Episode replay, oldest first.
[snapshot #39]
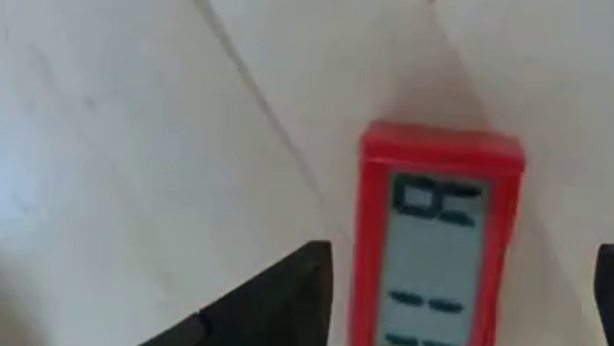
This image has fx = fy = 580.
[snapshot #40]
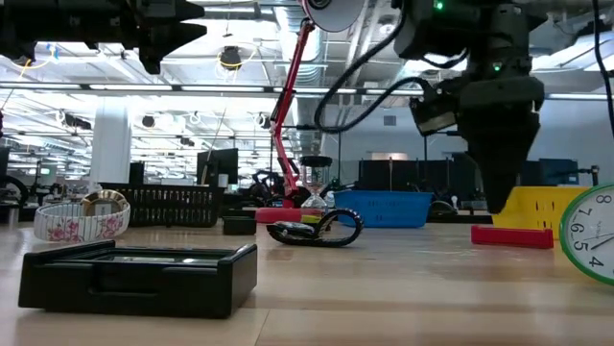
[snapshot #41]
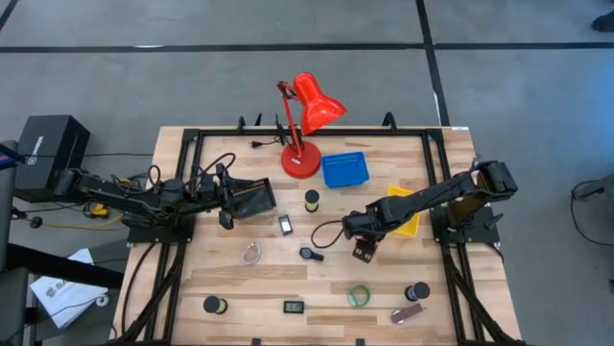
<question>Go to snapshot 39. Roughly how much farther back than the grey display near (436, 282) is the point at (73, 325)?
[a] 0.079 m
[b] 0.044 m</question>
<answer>b</answer>
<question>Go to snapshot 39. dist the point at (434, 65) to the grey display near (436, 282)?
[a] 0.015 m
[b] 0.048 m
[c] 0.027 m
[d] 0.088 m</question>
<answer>b</answer>
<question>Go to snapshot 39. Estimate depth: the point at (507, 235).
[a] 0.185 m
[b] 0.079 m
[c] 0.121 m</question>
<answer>c</answer>
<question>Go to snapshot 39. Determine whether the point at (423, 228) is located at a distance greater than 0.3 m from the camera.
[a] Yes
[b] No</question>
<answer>b</answer>
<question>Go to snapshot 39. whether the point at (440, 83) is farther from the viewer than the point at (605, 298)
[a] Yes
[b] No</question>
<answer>a</answer>
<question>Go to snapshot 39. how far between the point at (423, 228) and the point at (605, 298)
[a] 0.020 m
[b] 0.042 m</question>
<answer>b</answer>
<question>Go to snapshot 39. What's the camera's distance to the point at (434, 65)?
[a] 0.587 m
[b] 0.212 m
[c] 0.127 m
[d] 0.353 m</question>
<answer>c</answer>
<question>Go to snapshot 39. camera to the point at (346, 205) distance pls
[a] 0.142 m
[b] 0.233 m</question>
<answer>a</answer>
